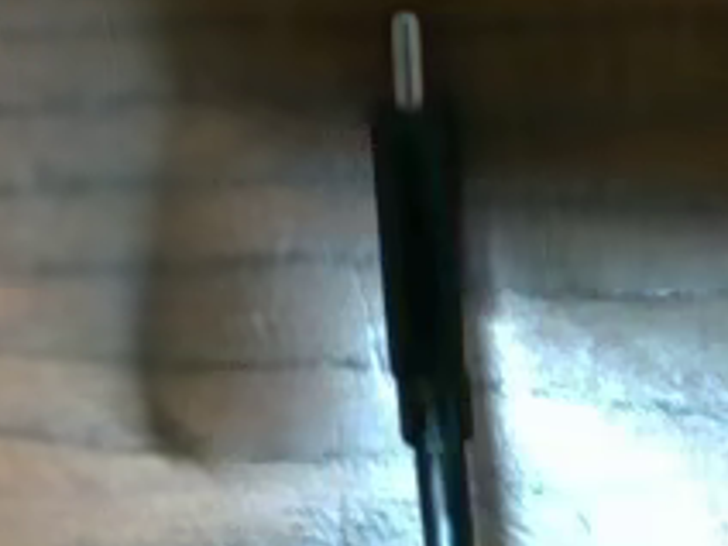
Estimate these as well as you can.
From where the picture was taken, the point at (200,376) is about 11.2 cm away.
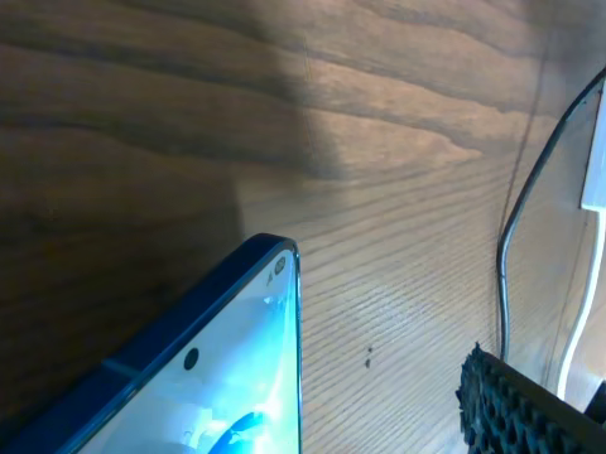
From where the picture was taken, the point at (22,300) is about 7.7 cm away.
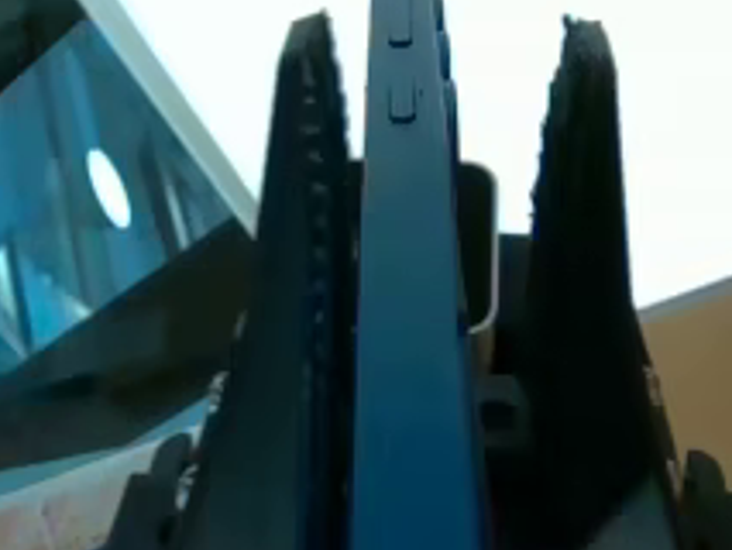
From where the picture was taken, the point at (108,5) is about 48.6 cm away.
